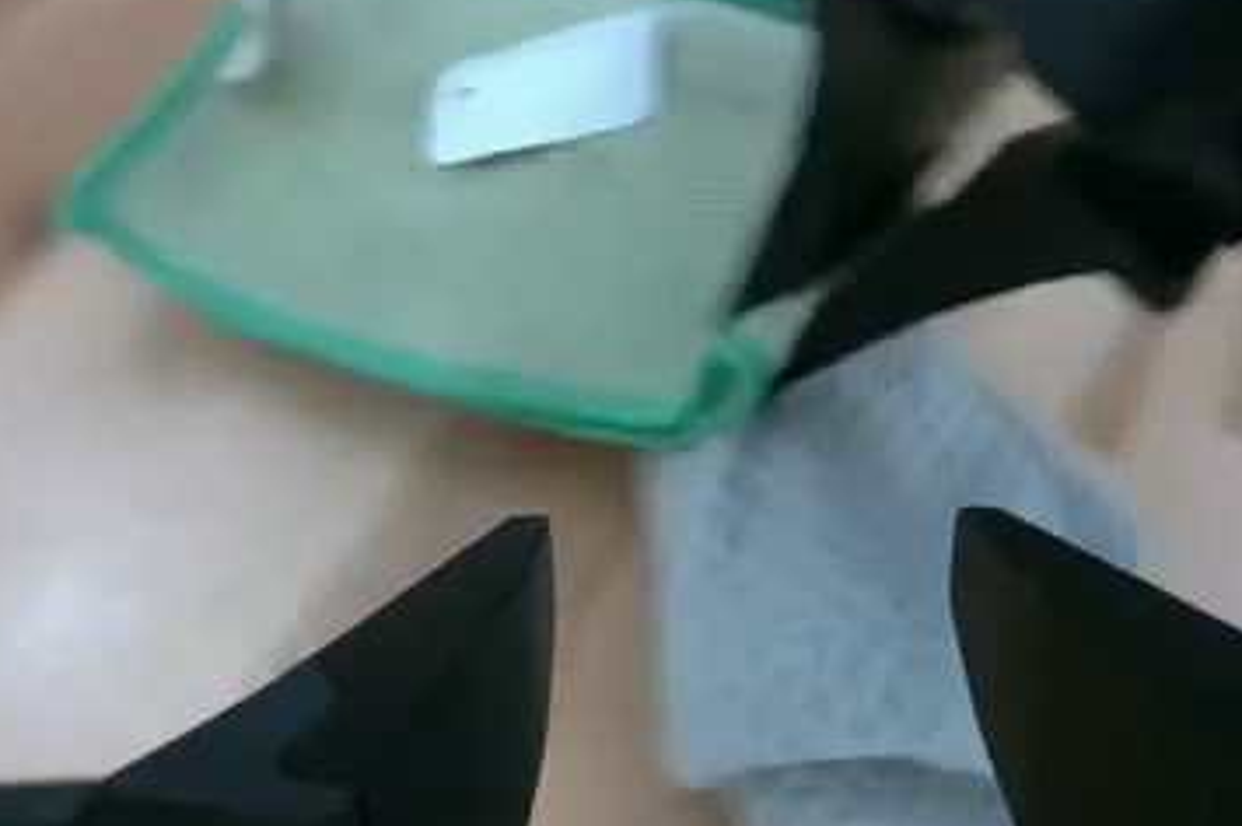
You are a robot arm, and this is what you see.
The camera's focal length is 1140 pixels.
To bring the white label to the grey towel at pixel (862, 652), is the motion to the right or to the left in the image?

right

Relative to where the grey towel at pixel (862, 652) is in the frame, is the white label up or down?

up

